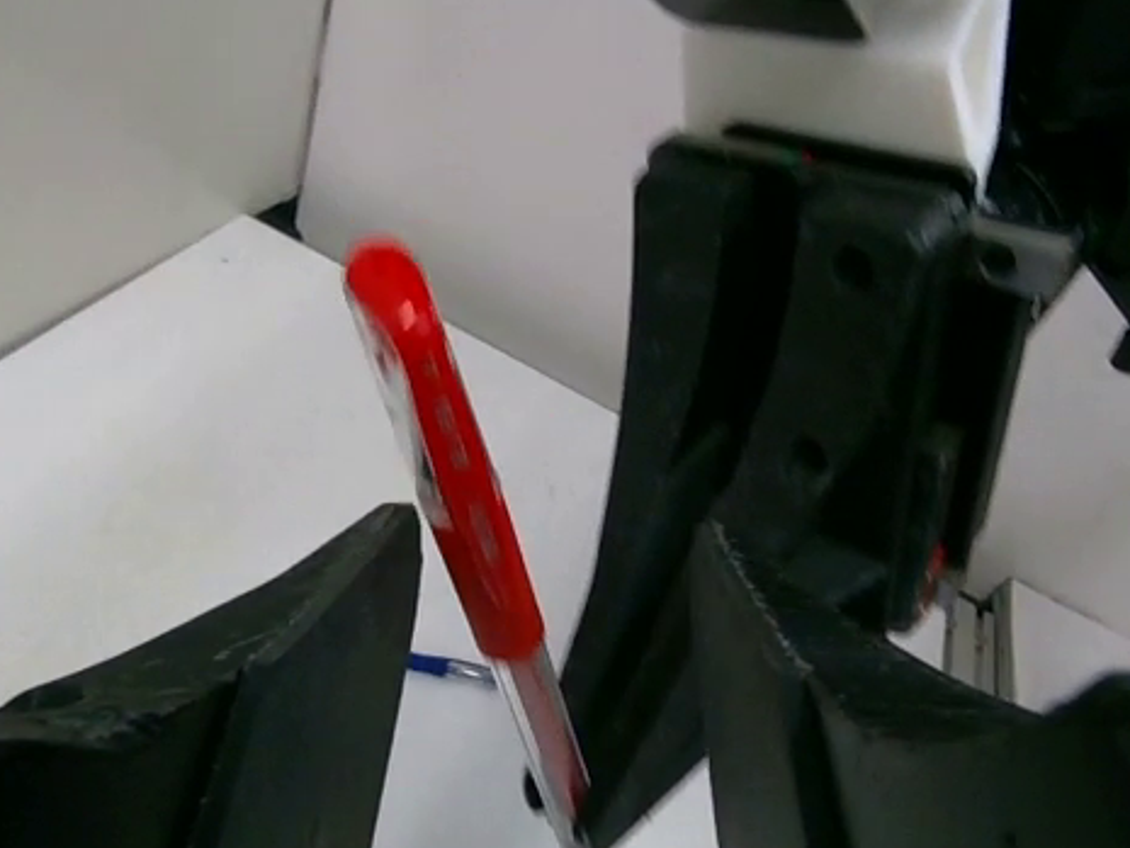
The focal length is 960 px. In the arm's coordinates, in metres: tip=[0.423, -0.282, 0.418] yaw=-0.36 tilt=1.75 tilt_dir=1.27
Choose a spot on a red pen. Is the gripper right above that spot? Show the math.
Red pen: at (402, 331)
Where the gripper would land: below the image
Gap right in the image ≈ -0.029 m
Gap up in the image ≈ -0.019 m, ignoring height (the point only appears above the landing spot because of the viewpoint)
Image right, in the arm's axes = (cos(yaw), sin(yaw)) = (cos(-0.36), sin(-0.36)) = (0.936, -0.352)
Image up, in the arm's axes = (-sin(yaw), cos(yaw)) = (0.352, 0.936)
Move = gap right * image right + gap up * image up = -0.029 * (0.936, -0.352) + (-0.019) * (0.352, 0.936) = (-0.034, -0.008) m
Goal = tip + move = (0.423, -0.282) + (-0.034, -0.008) = (0.389, -0.290) m
Length of the move = sqrt((-0.034)^2 + (-0.008)^2) = 0.035 m
Lined up (within 0.02 m)? 0.035 >= 0.02, so no
